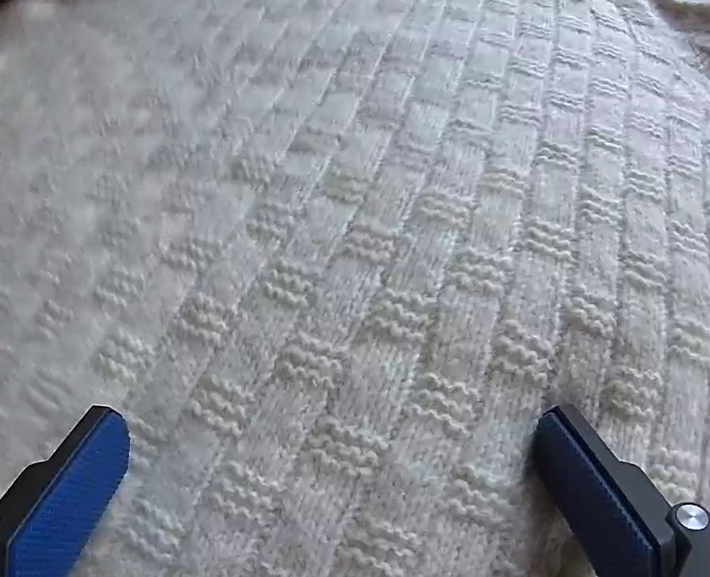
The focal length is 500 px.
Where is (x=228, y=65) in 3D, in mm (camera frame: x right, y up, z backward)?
(-58, 103, -210)

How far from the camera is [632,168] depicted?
0.157m

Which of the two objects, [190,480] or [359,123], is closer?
[190,480]

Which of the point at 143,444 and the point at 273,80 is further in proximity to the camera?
the point at 273,80

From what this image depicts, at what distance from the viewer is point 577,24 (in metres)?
0.203

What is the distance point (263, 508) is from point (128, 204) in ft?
0.384

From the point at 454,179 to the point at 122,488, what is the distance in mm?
136

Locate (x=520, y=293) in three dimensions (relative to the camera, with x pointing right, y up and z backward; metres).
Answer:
(0.047, -0.002, -0.135)

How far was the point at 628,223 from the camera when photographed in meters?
0.146

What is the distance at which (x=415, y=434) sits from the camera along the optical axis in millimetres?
115

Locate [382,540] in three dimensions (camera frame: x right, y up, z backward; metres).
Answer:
(0.007, -0.056, -0.101)

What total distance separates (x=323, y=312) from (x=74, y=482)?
0.078m

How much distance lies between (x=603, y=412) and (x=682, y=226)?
7.8 cm

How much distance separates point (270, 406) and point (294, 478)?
20mm

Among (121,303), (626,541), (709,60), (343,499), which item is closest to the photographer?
(626,541)

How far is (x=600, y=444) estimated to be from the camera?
9.1 centimetres

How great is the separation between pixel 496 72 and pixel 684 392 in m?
0.141

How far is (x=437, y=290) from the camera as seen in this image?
0.450 feet

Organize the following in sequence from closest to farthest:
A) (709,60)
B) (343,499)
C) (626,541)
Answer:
1. (626,541)
2. (343,499)
3. (709,60)

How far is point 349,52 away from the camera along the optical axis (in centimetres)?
20.1

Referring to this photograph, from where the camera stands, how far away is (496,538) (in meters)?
0.099

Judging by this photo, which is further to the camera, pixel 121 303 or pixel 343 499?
pixel 121 303

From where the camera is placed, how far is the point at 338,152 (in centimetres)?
17.1
